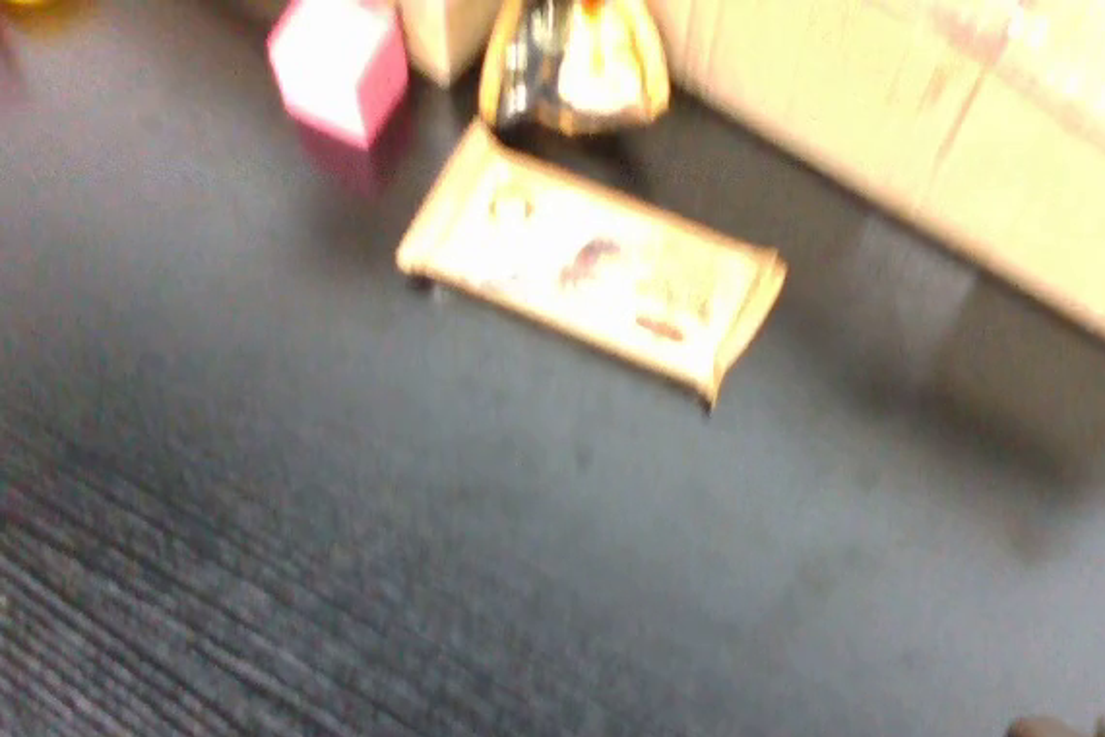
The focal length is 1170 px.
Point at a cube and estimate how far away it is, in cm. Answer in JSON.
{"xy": [334, 49], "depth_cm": 46.5}
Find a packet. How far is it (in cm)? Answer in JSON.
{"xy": [631, 280], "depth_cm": 45.8}
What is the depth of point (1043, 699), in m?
0.424
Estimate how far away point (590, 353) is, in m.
0.460
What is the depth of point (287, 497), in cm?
43.2
